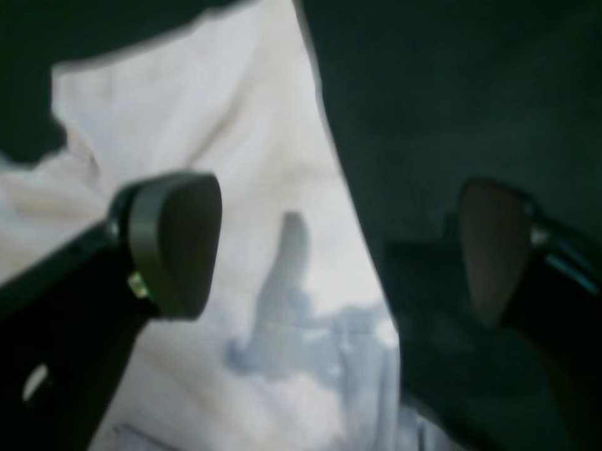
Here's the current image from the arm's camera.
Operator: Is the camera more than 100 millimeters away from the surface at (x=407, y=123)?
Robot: yes
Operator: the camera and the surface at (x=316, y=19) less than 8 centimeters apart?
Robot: no
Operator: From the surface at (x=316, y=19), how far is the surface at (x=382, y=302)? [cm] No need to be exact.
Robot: approx. 17 centimeters
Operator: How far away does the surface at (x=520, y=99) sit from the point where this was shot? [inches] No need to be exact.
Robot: approx. 7 inches
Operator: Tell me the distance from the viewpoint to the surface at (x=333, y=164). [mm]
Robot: approx. 201 millimeters
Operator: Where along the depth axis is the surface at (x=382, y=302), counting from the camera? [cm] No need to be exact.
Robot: approx. 20 centimeters
